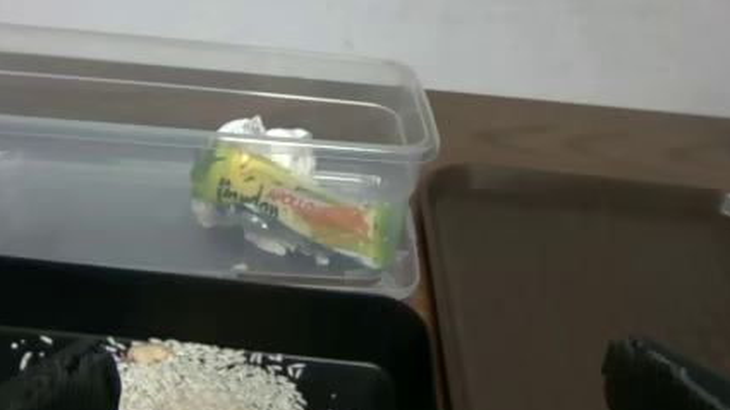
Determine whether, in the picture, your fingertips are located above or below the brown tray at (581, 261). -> Below
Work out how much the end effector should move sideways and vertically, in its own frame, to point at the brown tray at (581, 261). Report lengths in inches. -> Right: 6.1 inches, then down: 6.1 inches
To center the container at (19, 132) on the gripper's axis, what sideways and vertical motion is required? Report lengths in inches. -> Left: 6.5 inches, then down: 1.2 inches
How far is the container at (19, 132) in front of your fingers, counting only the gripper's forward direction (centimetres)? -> 18.0 centimetres
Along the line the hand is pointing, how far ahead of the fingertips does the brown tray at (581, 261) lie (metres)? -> 0.249 metres
